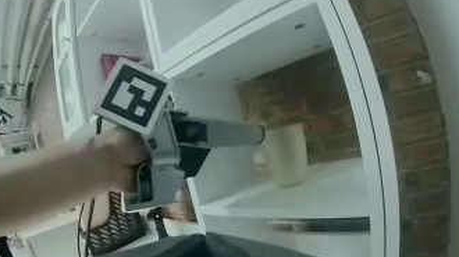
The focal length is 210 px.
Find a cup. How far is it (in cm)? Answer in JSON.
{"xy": [284, 147], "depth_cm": 31.6}
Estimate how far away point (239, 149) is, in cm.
47.9
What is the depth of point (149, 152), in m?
0.206
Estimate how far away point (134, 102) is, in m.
0.201
